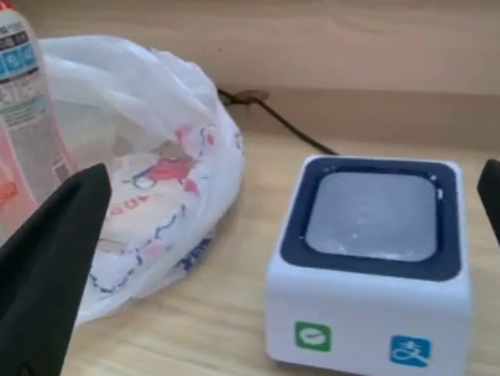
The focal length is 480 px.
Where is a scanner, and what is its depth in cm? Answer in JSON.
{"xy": [375, 278], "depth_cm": 21.4}
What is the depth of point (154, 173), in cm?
42.7
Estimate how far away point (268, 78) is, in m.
0.587
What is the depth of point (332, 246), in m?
0.234
